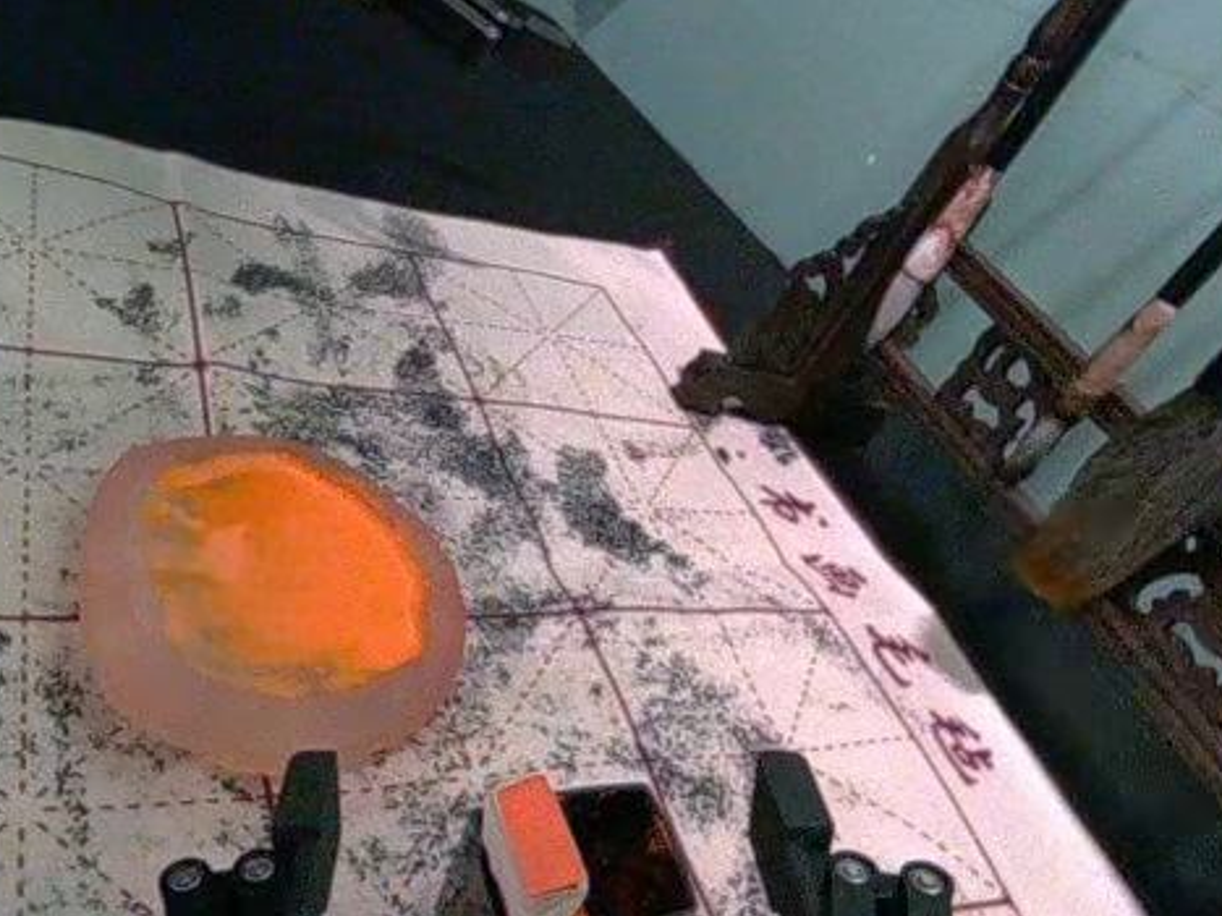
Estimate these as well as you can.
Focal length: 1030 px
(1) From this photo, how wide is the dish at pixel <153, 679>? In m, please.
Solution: roughly 0.092 m
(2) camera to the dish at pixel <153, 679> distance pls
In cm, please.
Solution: About 21.9 cm.
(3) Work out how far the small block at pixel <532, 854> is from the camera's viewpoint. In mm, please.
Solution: About 152 mm.
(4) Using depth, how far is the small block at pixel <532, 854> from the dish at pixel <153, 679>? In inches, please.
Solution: Roughly 4.1 in in a straight line.
